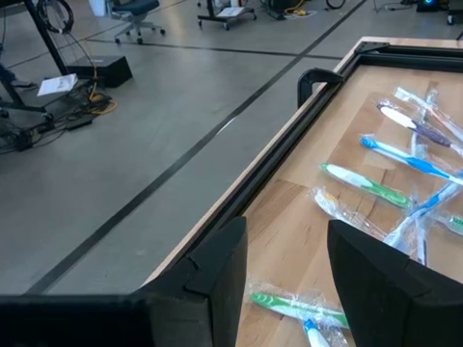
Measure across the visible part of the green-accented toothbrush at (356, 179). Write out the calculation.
Actual size ≈ 11.2 cm
Edge pixels: (322, 164), (409, 204)
Size in the image = sqrt((409 - 322)^2 + (204 - 164)^2) = 96 px
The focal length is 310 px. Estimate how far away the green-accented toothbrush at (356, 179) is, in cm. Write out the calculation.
Distance = focal length * actual size / size in the image = 310 * 11.2 / 96 = 36.2 cm
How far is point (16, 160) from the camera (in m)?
2.19
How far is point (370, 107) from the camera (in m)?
0.51
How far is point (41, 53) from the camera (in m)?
3.78
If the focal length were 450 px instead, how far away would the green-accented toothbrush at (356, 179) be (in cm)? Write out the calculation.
Distance = focal length * actual size / size in the image = 450 * 11.2 / 96 = 52.5 cm
